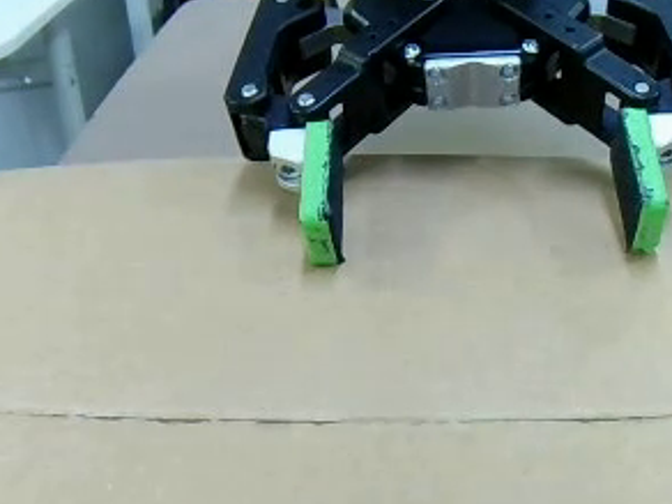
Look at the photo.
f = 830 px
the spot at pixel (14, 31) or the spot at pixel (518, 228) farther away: spot at pixel (14, 31)
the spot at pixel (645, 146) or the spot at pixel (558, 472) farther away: spot at pixel (645, 146)
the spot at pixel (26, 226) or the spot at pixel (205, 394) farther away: spot at pixel (26, 226)
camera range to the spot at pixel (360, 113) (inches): 10.2
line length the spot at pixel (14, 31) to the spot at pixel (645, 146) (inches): 29.9
